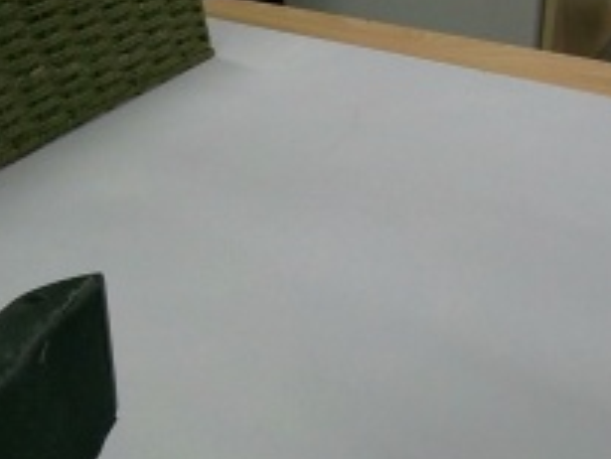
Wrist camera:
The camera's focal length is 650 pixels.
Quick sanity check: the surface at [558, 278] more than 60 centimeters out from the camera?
no
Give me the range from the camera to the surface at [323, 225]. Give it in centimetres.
35.4 centimeters
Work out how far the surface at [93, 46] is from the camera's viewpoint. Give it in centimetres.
47.6 centimeters
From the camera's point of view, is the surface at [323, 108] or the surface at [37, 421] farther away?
the surface at [323, 108]
